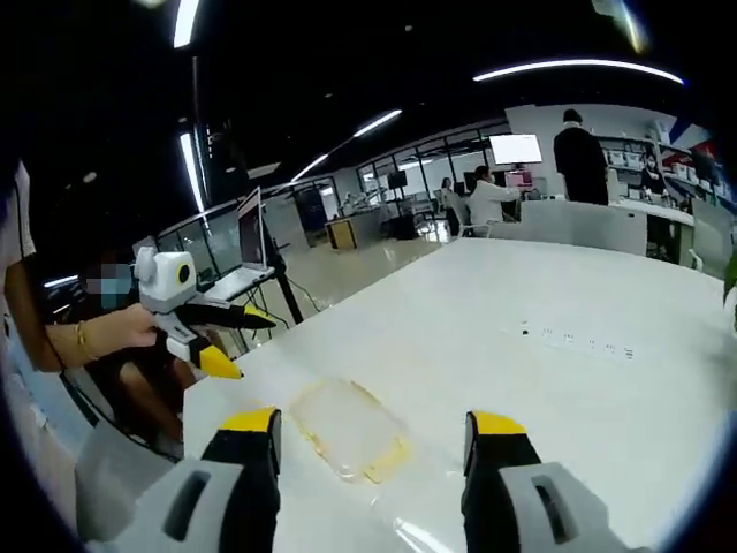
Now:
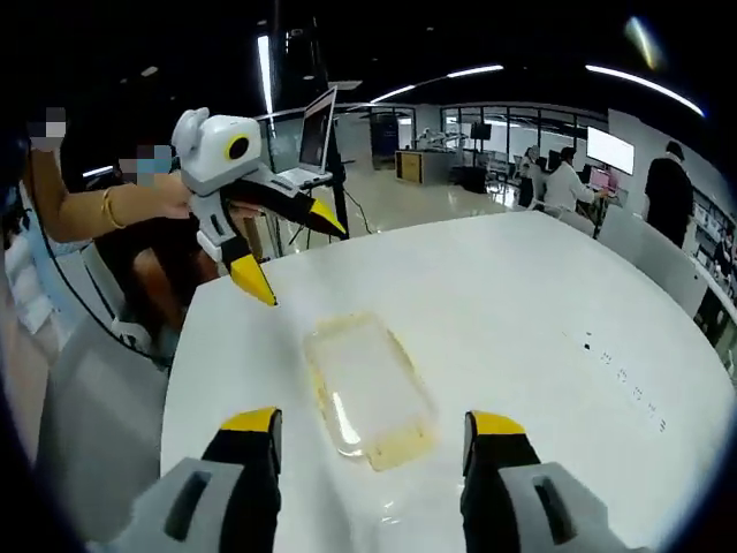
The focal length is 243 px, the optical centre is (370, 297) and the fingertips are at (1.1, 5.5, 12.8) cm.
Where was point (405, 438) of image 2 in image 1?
[391, 452]
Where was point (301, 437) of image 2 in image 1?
[306, 475]
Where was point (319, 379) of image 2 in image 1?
[308, 431]
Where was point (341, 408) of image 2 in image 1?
[332, 446]
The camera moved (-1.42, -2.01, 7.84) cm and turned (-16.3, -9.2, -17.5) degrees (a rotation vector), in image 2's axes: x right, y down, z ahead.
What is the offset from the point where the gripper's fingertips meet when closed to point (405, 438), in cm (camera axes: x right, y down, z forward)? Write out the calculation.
Match in image 1: (391, 452)
Lens distortion: too large to triangulate
Estimated depth: about 19.8 cm
Right of the camera: about 3.4 cm
Down from the camera: about 13.2 cm
From the fingertips = (right, down, depth) - fingertips = (3.4, 13.2, 19.8) - (1.1, 5.5, 12.8) = (2.3, 7.7, 7.0) cm
If I closed now, would that point be between the fingertips? no
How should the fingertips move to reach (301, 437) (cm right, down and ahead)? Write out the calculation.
Match in image 1: (306, 475)
Lens distortion: too large to triangulate
Estimated depth: about 20.3 cm
Right of the camera: about -6.8 cm
Down from the camera: about 13.7 cm
From the fingertips = (right, down, depth) - fingertips = (-6.8, 13.7, 20.3) - (1.1, 5.5, 12.8) = (-7.9, 8.2, 7.5) cm
If I closed now, would that point be between the fingertips? no
